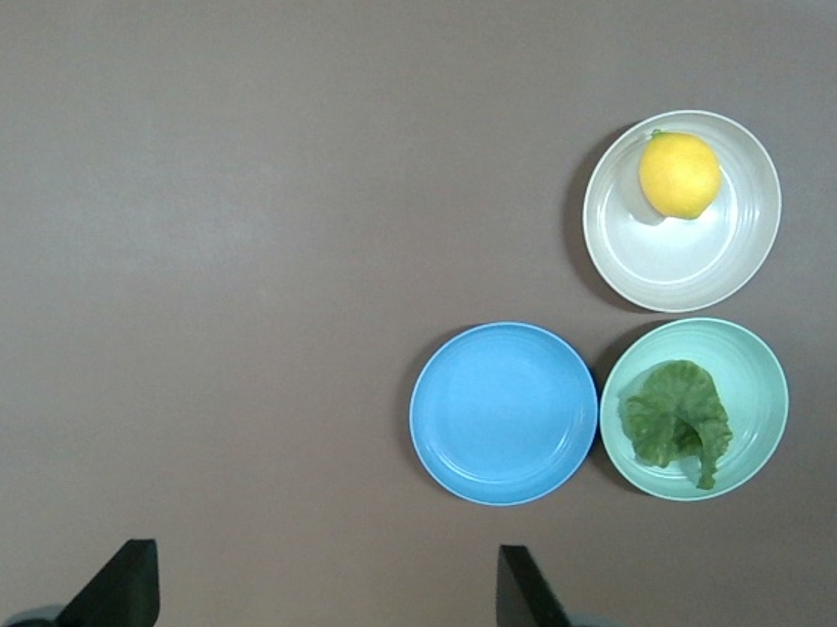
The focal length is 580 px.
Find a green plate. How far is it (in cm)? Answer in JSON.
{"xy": [742, 364], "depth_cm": 60.7}
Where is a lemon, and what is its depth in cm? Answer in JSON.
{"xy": [679, 170], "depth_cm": 52.9}
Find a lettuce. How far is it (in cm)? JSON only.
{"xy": [676, 419], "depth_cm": 61.6}
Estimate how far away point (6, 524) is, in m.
0.654
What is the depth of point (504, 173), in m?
0.594
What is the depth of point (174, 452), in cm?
64.0
